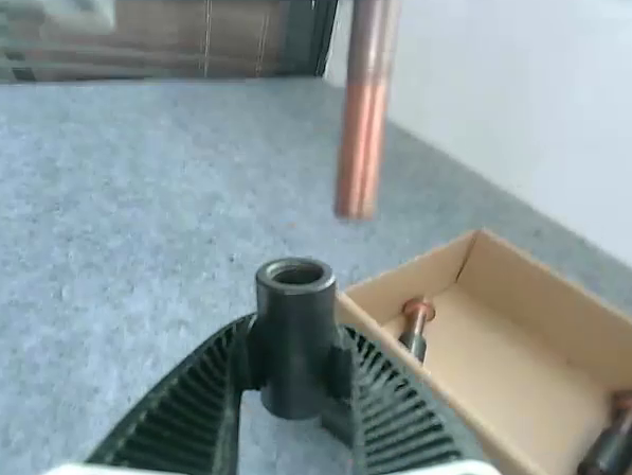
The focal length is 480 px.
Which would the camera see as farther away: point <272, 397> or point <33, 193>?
Point <33, 193>.

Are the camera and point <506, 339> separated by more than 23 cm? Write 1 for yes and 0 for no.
1

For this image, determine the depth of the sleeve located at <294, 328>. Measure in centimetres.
10.6 cm.

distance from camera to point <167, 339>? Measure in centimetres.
27.8 cm.

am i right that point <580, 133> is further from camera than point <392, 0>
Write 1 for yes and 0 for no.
1

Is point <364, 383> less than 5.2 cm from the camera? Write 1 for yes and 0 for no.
0

